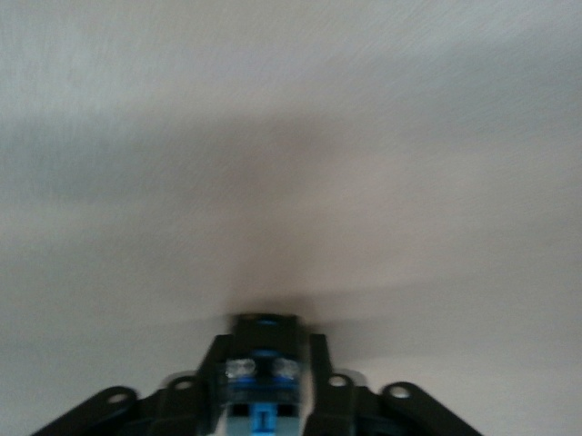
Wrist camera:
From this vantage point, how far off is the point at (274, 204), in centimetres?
Somewhere near 13.7 cm.
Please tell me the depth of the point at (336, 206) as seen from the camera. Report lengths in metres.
Maybe 0.138 m.
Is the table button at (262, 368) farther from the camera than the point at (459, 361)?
nope
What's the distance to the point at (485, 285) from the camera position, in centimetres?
That's 15.0 cm.
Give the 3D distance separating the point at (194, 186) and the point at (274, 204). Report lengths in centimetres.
Best guess: 3.1 cm.
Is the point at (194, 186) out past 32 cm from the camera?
nope
